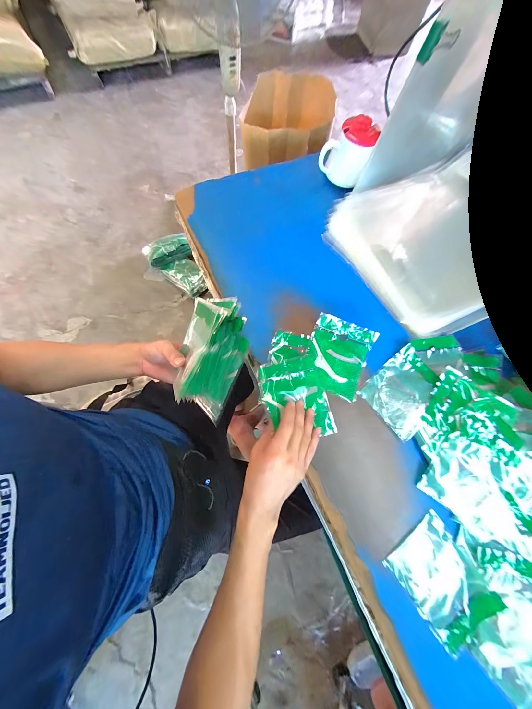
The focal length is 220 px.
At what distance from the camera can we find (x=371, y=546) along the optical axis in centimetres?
33.2

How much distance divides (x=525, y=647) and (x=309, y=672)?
0.991 meters

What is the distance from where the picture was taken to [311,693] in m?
0.840

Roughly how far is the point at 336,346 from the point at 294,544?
96.9 centimetres

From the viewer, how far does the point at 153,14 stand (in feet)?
4.250

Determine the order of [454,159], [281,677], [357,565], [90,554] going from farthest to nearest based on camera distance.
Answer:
[281,677] > [454,159] > [357,565] > [90,554]

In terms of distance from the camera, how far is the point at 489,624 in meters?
0.318

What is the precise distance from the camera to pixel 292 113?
773mm

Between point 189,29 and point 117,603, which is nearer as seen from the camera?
point 117,603

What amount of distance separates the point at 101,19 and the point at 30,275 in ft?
5.374

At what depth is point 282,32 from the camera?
1.515 m

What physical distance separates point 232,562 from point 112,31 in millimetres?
2734

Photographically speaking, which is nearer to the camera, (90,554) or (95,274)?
(90,554)

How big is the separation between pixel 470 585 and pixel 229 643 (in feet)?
1.147

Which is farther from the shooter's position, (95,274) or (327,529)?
(95,274)

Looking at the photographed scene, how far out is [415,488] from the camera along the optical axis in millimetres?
358

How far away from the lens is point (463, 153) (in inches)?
19.82

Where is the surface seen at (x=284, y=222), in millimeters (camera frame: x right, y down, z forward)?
(46, -323, 546)

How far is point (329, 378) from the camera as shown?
39.7 centimetres

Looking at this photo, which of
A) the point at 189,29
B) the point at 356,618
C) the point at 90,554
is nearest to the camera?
the point at 90,554

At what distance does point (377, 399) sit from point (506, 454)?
0.678 ft

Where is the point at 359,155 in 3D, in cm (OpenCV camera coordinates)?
(19.4, -41.0, 46.2)

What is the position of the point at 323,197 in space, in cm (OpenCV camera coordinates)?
(13.7, -37.2, 53.1)
